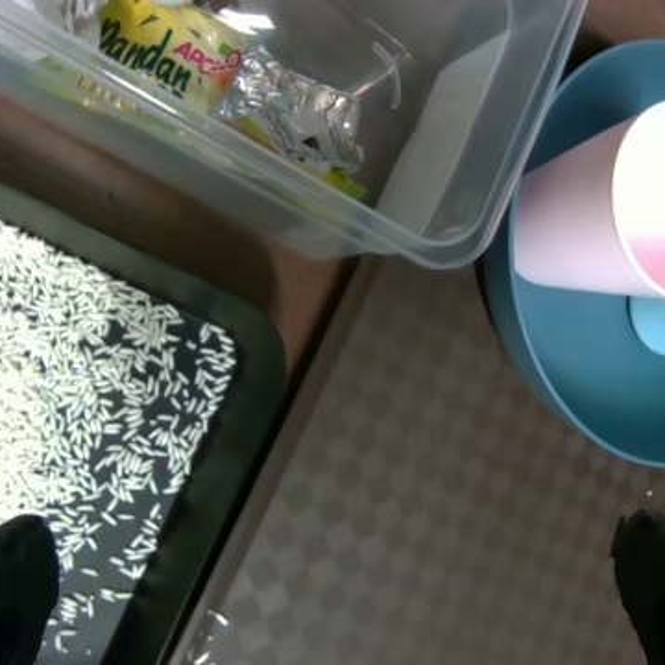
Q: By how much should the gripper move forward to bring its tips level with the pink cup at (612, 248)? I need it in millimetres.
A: Roughly 152 millimetres.
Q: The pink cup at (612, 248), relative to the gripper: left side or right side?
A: It's right for the pink cup at (612, 248).
